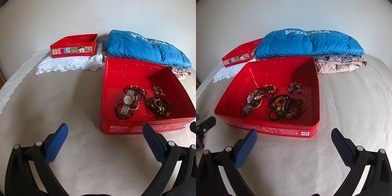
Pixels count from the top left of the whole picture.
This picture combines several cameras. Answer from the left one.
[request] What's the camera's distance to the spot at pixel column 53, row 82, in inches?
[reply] Approx. 12.2 inches
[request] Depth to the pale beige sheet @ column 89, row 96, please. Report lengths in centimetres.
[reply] Approx. 26.2 centimetres
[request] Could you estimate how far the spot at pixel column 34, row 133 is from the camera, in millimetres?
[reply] Approx. 184 millimetres
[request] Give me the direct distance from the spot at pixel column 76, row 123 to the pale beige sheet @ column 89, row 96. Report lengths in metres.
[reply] Approx. 0.087 metres
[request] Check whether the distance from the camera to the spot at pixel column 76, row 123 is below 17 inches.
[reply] Yes
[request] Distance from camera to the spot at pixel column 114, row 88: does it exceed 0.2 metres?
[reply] Yes
